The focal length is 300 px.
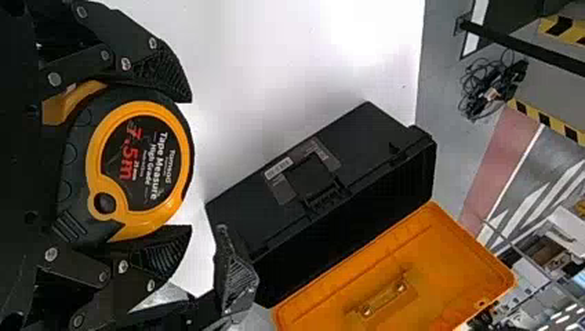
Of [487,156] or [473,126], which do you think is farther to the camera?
[487,156]

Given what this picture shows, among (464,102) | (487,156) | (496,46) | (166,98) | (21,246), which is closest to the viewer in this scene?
(21,246)

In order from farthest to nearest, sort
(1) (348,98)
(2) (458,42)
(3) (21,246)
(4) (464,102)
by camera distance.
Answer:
(4) (464,102), (2) (458,42), (1) (348,98), (3) (21,246)

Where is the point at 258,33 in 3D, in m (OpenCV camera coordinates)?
(-0.041, -0.158, 0.360)

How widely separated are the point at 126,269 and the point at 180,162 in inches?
2.22

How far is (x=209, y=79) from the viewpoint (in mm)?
367

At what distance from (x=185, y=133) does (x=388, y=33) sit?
39.8cm

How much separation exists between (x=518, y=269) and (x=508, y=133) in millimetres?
6766

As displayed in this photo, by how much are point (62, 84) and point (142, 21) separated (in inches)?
9.39

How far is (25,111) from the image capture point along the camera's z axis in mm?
93

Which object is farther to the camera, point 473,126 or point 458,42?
point 473,126

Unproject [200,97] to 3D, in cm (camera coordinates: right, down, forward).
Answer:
(-11.6, -8.5, 37.8)

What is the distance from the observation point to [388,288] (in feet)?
1.70

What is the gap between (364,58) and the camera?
46.0cm

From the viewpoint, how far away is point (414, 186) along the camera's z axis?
0.53 m

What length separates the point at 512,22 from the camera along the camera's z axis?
1800 mm

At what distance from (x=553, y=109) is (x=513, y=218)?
4295 mm

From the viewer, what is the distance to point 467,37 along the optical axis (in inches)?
66.81

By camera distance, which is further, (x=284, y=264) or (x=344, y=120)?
(x=284, y=264)

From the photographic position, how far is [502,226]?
5494 millimetres

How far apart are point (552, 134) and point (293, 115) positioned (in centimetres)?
430.1

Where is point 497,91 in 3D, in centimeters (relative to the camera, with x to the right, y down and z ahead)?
(146.7, -52.1, 212.5)

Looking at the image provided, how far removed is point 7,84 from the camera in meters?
0.09
